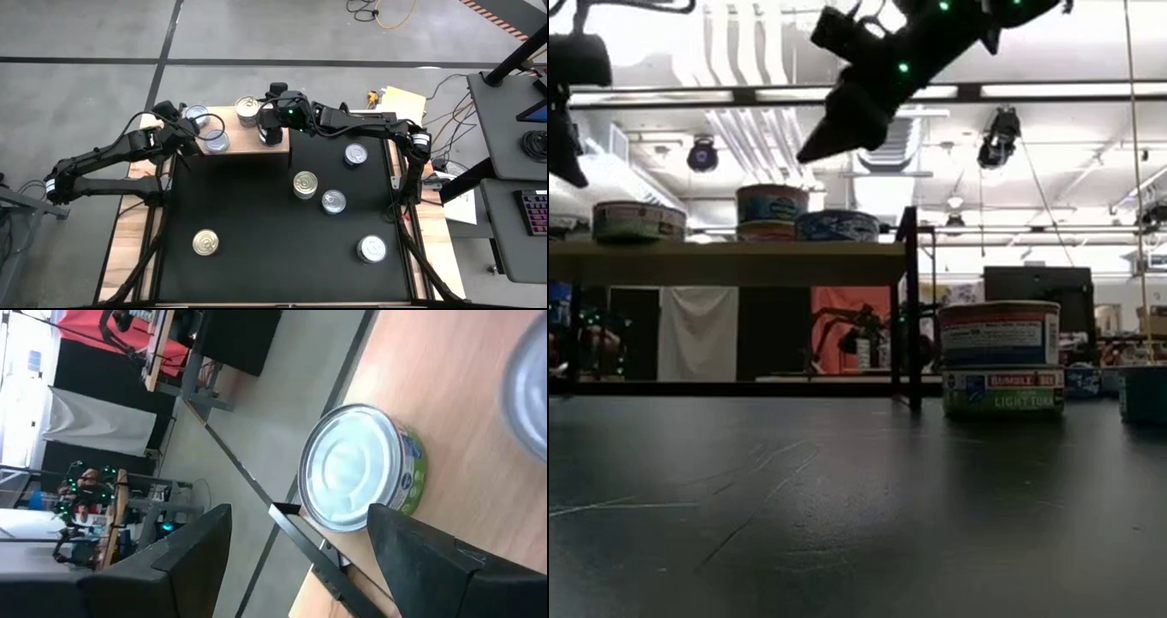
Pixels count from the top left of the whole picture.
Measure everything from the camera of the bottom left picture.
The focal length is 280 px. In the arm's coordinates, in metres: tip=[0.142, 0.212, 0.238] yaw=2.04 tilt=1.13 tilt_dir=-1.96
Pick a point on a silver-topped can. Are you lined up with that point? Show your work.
Silver-topped can: at (355, 468)
Spot straight below the gripper: (429, 537)
Error right in the picture ≈ -0.019 m
Error up in the picture ≈ 0.041 m
Picture right, in the arm's axes = (cos(yaw), sin(yaw)) = (cos(2.04), sin(2.04)) = (-0.452, 0.892)
Picture up, in the arm's axes = (-sin(yaw), cos(yaw)) = (-0.892, -0.452)
Move = error right * picture right + error up * picture up = -0.019 * (-0.452, 0.892) + 0.041 * (-0.892, -0.452) = (-0.028, -0.035) m
New position = tip + move = (0.142, 0.212) + (-0.028, -0.035) = (0.114, 0.177) m
Length of the move = sqrt((-0.028)^2 + (-0.035)^2) = 0.045 m
Lined up (within 0.02 m)? 0.045 >= 0.02, so no
